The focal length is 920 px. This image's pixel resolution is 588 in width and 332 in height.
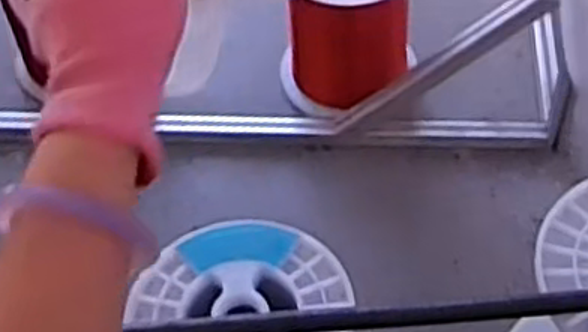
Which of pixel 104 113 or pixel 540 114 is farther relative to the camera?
pixel 540 114

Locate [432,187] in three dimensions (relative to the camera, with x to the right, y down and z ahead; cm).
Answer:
(19.8, 2.9, 131.0)

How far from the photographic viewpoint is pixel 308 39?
52.83 inches

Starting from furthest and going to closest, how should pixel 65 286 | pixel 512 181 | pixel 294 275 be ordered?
1. pixel 512 181
2. pixel 294 275
3. pixel 65 286

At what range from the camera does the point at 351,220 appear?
1264mm

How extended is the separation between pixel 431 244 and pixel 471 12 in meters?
0.351

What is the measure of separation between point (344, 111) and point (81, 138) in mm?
1003

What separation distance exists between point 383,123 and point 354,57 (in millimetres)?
105

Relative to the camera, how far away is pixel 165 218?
1.248m

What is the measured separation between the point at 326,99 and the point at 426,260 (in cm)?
29.9

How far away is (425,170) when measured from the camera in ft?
4.351

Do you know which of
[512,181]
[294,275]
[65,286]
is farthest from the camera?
[512,181]

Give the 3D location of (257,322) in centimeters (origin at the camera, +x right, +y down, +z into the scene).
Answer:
(-2.8, 11.7, 69.3)

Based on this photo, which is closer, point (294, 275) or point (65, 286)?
point (65, 286)

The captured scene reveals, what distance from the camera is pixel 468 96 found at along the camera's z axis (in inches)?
52.29

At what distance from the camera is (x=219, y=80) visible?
1394mm

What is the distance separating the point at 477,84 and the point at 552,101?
113 mm

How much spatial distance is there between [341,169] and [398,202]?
10.0 cm

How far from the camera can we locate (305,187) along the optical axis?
1.305 m

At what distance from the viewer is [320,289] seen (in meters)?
0.715

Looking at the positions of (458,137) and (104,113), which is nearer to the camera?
(104,113)

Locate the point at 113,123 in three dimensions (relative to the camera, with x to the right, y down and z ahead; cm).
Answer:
(-7.2, -1.7, 38.5)

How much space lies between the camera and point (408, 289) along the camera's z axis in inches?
47.41
